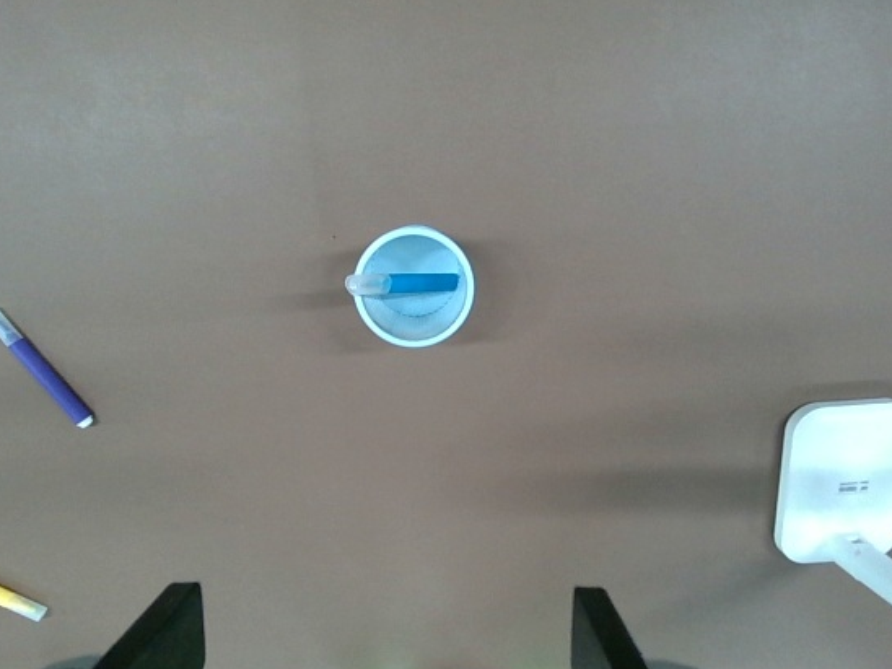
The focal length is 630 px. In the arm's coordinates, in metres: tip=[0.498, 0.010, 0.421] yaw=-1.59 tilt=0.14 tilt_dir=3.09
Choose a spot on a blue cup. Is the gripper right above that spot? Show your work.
Blue cup: pixel (417, 323)
Going straight down, the gripper lands at: (418, 343)
Gap right in the image ≈ -0.001 m
Gap up in the image ≈ 0.005 m
Image right, in the arm's axes = (cos(yaw), sin(yaw)) = (cos(-1.59), sin(-1.59)) = (-0.019, -1.000)
Image up, in the arm's axes = (-sin(yaw), cos(yaw)) = (1.000, -0.019)
Move = gap right × image right + gap up × image up = -0.001 × (-0.019, -1.000) + 0.005 × (1.000, -0.019) = (0.005, 0.001) m
New position = tip + move = (0.498, 0.010) + (0.005, 0.001) = (0.503, 0.011) m
Length of the move = √(0.005² + 0.001²) = 0.005 m
Lined up (within 0.02 m)? 0.005 < 0.02, so yes
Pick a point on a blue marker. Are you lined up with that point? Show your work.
Blue marker: pixel (417, 285)
Going straight down, the gripper lands at: (418, 343)
Gap right in the image ≈ 0.000 m
Gap up in the image ≈ 0.039 m
Image right, in the arm's axes = (cos(yaw), sin(yaw)) = (cos(-1.59), sin(-1.59)) = (-0.019, -1.000)
Image up, in the arm's axes = (-sin(yaw), cos(yaw)) = (1.000, -0.019)
Move = gap right × image right + gap up × image up = 0.000 × (-0.019, -1.000) + 0.039 × (1.000, -0.019) = (0.039, -0.001) m
New position = tip + move = (0.498, 0.010) + (0.039, -0.001) = (0.537, 0.009) m
Length of the move = √(0.039² + (-0.001)²) = 0.039 m
Lined up (within 0.02 m)? 0.039 ≥ 0.02, so no
